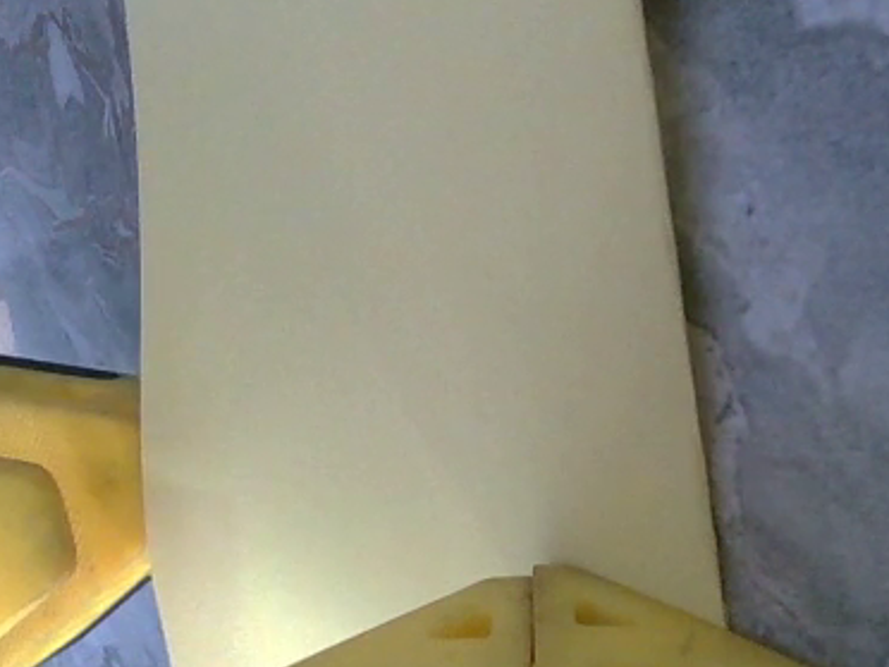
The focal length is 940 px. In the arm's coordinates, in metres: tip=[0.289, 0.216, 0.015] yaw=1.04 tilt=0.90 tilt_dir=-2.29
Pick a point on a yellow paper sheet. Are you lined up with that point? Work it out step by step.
Yellow paper sheet: at (417, 374)
Spot straight below the gripper: (561, 605)
Error right in the picture ~ -0.017 m
Error up in the picture ~ 0.023 m
Picture right, in the arm's axes = (cos(yaw), sin(yaw)) = (cos(1.04), sin(1.04)) = (0.506, 0.862)
Picture up, in the arm's axes = (-sin(yaw), cos(yaw)) = (-0.862, 0.506)
Move = error right * picture right + error up * picture up = -0.017 * (0.506, 0.862) + 0.023 * (-0.862, 0.506) = (-0.028, -0.003) m
New position = tip + move = (0.289, 0.216) + (-0.028, -0.003) = (0.261, 0.213) m
Distance to move = sqrt((-0.028)**2 + (-0.003)**2) = 0.028 m
Lined up (within 0.02 m)? 0.028 >= 0.02, so no
